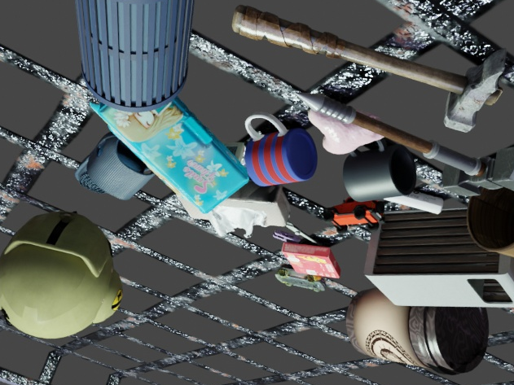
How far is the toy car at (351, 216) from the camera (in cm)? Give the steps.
Endpoints: (326, 216), (383, 210)
True size: about 9.0 cm
Size in pixels = sqrt((383 - 326)^2 + (216 - 210)^2) = 57 px
Focal length: about 750 px
Distance = focal length * true size / size in pixels = 750 * 9.0 / 57 = 118.4 cm
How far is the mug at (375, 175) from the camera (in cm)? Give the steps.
Endpoints: (342, 172), (416, 172)
True size: about 10.3 cm
Size in pixels = 416 - 342 = 74 px
Distance = focal length * true size / size in pixels = 750 * 10.3 / 74 = 104.4 cm
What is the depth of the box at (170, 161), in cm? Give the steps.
Endpoints: (96, 102), (207, 213)
True size: about 22.7 cm
Size in pixels = sqrt((207 - 96)^2 + (213 - 102)^2) = 157 px
Distance = focal length * true size / size in pixels = 750 * 22.7 / 157 = 108.4 cm
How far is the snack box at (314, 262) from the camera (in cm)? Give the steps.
Endpoints: (284, 256), (337, 263)
True size: about 10.1 cm
Size in pixels = sqrt((337 - 284)^2 + (263 - 256)^2) = 53 px
Distance = focal length * true size / size in pixels = 750 * 10.1 / 53 = 142.9 cm
